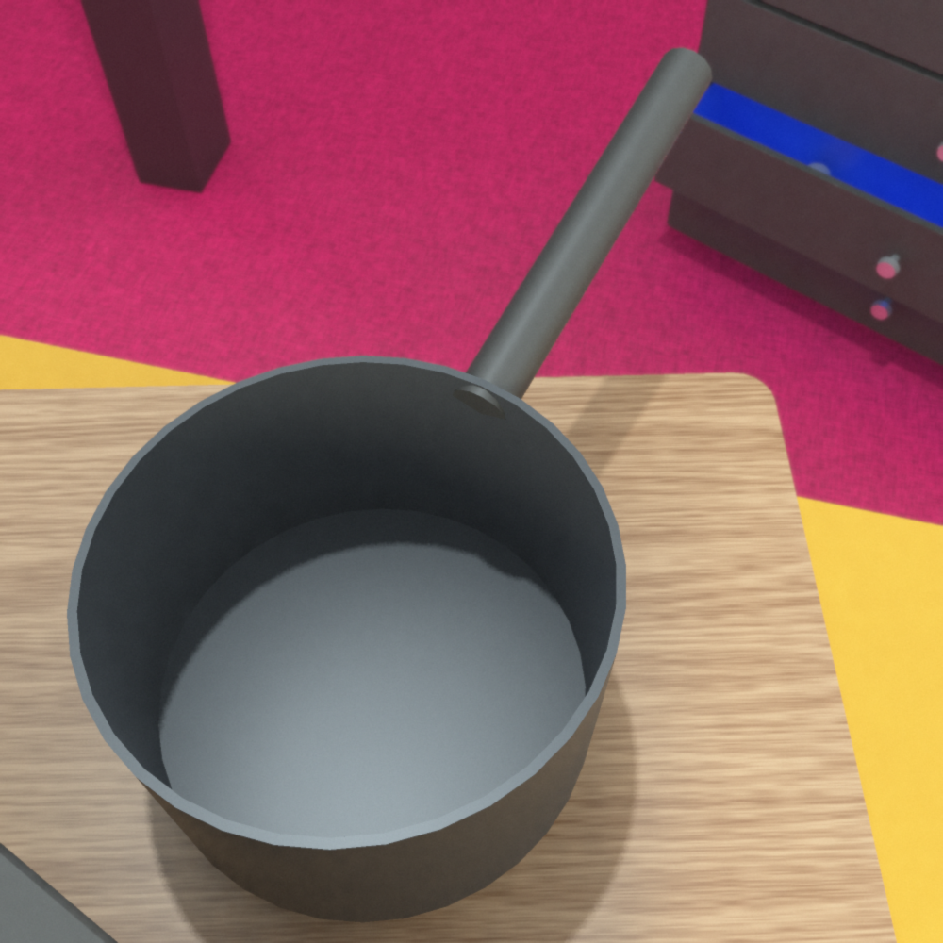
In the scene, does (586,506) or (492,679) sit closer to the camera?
(586,506)

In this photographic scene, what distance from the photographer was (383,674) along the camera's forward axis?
0.419 meters

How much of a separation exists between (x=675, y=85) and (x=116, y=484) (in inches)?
10.12

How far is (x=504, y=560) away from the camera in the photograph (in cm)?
44.7

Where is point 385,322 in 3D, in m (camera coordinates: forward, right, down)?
(1.645, -0.128, -0.220)

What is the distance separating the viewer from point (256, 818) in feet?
1.277

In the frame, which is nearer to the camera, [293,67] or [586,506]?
[586,506]

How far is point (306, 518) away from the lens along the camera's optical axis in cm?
45.6

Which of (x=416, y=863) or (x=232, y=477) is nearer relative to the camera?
(x=416, y=863)

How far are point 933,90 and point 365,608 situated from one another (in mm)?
1172

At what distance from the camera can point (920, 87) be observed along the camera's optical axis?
1322mm

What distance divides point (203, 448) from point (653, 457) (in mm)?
194

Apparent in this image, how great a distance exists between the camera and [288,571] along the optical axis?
0.445 metres

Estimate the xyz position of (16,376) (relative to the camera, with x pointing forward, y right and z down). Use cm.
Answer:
(51.1, -20.9, -4.4)

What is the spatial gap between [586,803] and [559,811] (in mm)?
12

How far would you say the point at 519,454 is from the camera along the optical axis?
0.396m

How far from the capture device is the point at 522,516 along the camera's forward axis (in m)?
0.423
